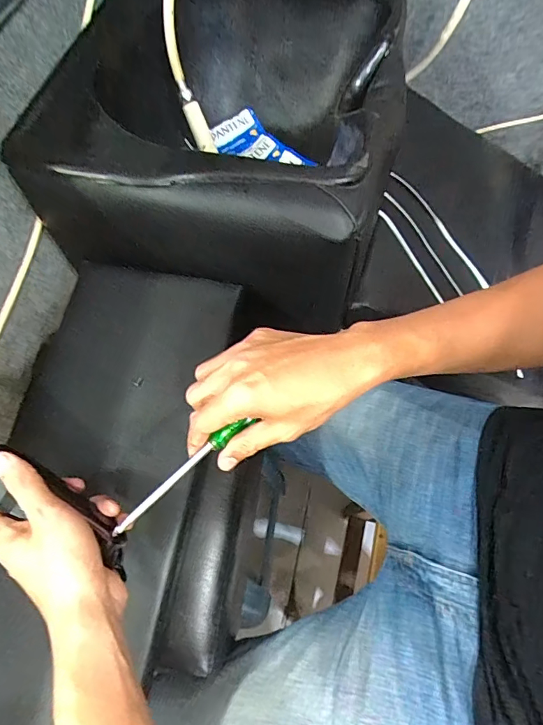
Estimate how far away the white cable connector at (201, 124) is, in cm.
67.0
